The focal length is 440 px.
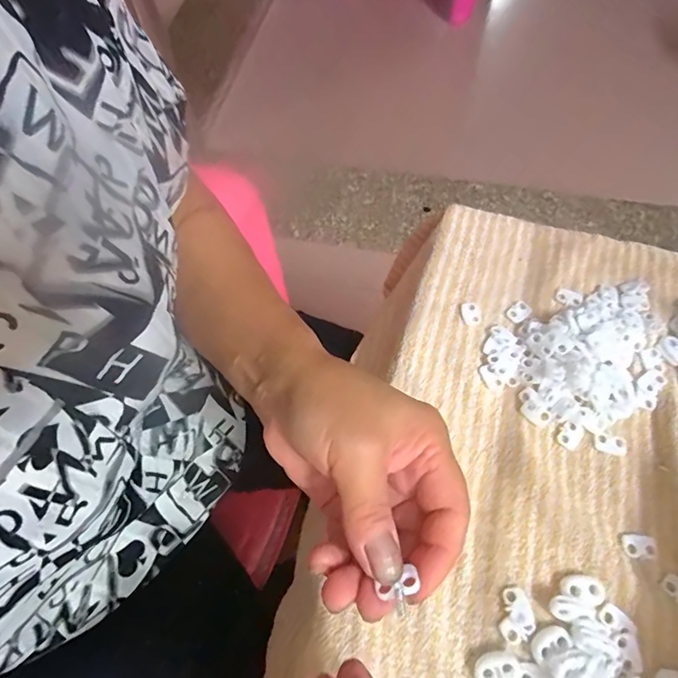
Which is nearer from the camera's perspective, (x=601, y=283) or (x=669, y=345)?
(x=669, y=345)

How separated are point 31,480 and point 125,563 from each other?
0.132m

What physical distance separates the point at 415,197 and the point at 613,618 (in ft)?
3.109

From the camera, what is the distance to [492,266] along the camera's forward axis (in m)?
0.352

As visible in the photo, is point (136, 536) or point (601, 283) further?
point (601, 283)

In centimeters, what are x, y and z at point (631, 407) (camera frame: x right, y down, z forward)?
(19.2, 4.5, 29.1)

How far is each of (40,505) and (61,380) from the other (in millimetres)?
52

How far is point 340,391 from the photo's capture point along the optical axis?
199 millimetres

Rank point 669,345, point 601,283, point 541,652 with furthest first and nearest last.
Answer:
1. point 601,283
2. point 669,345
3. point 541,652

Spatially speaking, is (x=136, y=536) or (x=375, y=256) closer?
(x=136, y=536)

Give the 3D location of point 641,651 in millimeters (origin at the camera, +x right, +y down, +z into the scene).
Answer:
(158, 164, 232)

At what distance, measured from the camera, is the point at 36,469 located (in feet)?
0.590

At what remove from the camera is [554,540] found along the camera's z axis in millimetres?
260

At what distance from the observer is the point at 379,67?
1711 mm

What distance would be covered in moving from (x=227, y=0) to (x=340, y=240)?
99.5 centimetres

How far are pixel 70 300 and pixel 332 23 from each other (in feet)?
6.025

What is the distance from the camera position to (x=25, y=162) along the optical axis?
170mm

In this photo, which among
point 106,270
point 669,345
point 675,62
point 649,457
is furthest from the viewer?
point 675,62

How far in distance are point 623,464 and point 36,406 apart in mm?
318

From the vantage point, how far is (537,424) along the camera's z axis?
28.8 cm

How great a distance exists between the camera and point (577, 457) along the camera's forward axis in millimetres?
279

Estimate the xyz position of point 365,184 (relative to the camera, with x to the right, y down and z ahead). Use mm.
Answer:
(63, -374, 1077)

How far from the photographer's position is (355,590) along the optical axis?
0.186 metres
